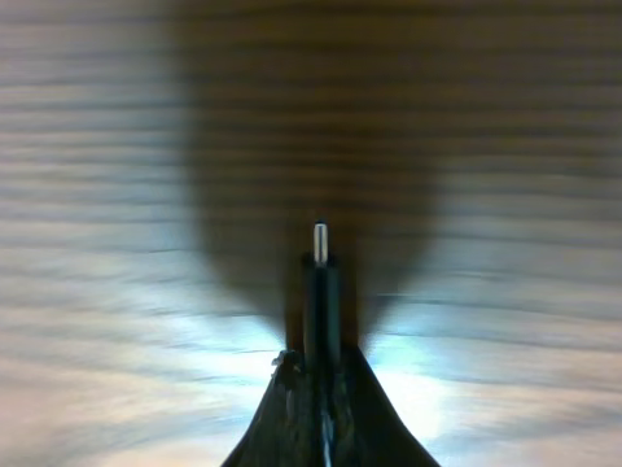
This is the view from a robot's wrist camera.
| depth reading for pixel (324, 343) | 3.4 inches |
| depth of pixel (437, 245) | 3.2 inches |
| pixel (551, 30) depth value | 2.5 inches |
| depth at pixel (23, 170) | 3.1 inches |
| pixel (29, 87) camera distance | 2.8 inches |
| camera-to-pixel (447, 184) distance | 3.0 inches |
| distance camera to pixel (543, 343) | 3.6 inches |
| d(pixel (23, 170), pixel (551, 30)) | 3.7 inches |
